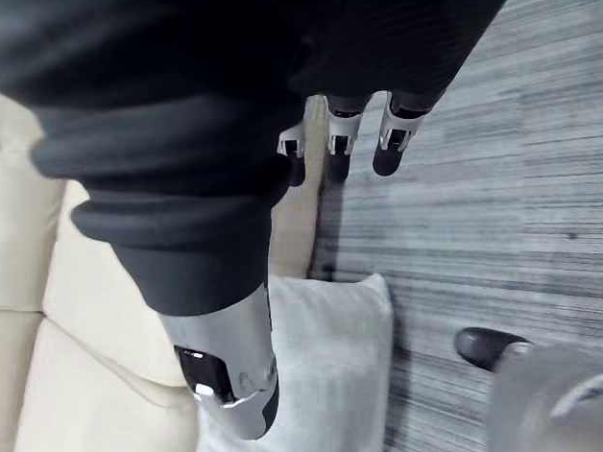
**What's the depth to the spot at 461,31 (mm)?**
62mm.

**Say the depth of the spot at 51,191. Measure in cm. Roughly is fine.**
75cm.

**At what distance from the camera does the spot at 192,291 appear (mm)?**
64mm.

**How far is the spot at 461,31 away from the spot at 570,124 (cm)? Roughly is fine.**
66cm.

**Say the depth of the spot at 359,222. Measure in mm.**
695mm.

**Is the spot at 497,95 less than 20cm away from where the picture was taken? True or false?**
False.

